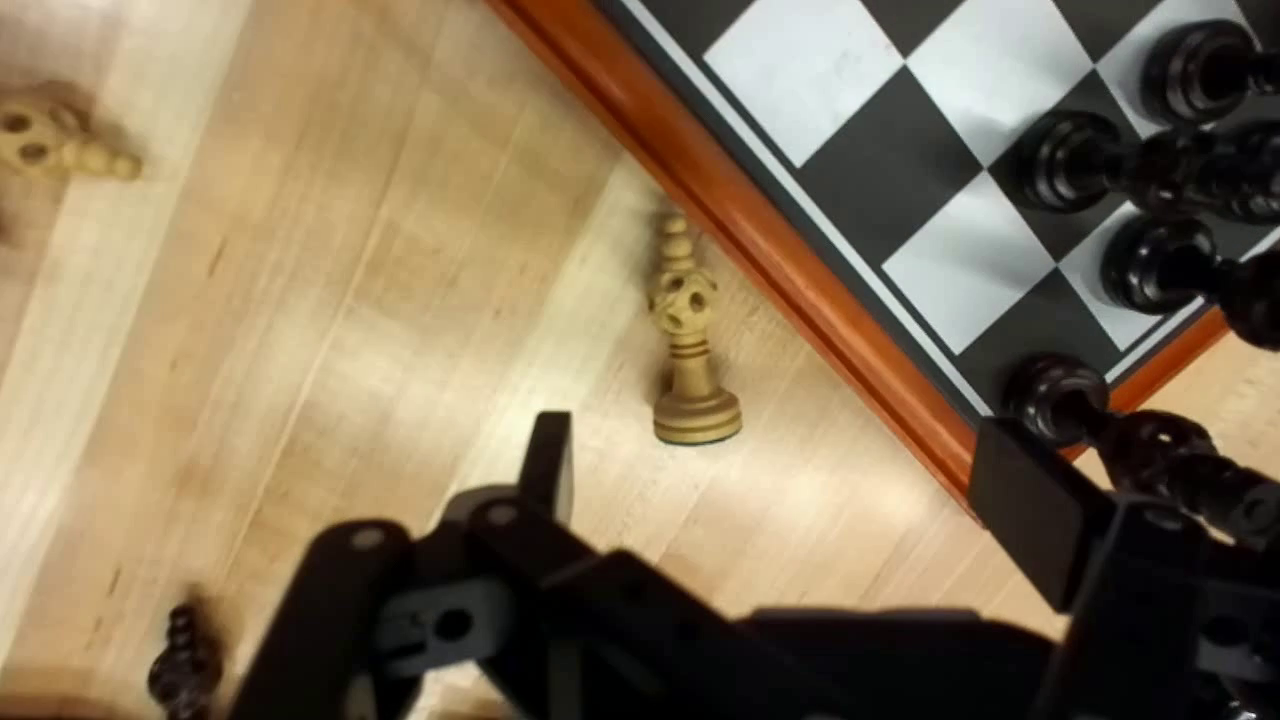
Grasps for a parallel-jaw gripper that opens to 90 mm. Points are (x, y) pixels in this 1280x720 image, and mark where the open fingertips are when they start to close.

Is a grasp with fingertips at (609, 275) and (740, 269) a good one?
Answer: No

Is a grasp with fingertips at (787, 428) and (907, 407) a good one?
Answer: No

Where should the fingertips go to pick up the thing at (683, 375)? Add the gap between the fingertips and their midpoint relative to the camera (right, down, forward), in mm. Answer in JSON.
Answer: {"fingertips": [[603, 325], [763, 426]], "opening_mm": 64, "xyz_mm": [15, 6, 235]}

